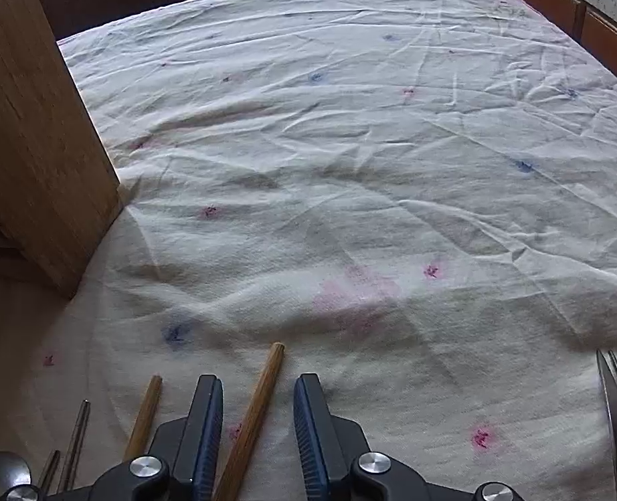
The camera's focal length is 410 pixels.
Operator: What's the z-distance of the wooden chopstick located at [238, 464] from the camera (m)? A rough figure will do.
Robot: 0.11 meters
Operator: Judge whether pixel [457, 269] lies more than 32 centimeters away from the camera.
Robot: No
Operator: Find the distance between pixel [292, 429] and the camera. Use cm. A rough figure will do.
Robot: 12 centimeters
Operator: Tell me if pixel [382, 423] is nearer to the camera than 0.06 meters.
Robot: No
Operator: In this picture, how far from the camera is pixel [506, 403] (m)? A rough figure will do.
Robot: 0.11 meters
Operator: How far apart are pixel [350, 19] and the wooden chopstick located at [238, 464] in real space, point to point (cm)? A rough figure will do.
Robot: 32 centimeters
